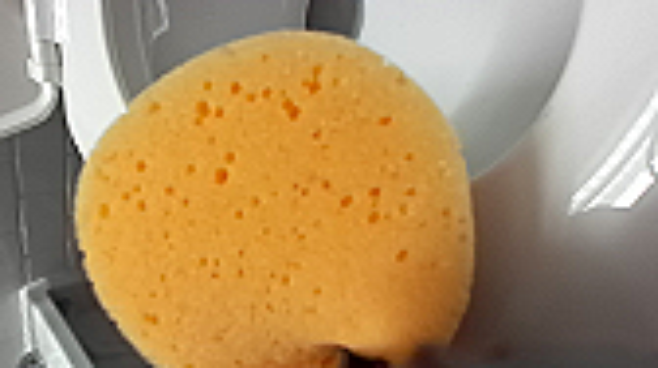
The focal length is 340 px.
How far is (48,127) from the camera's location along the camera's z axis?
0.623m

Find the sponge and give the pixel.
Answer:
[276, 197]

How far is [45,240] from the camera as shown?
0.726 meters

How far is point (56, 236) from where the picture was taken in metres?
0.742

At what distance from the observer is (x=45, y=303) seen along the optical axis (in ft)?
2.475

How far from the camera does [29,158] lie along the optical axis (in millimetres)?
624

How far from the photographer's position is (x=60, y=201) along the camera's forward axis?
71.0cm

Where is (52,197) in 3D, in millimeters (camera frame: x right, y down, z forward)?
(-544, 22, 692)

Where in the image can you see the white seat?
[511, 80]

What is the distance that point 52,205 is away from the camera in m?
0.701

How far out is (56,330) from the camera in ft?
2.392
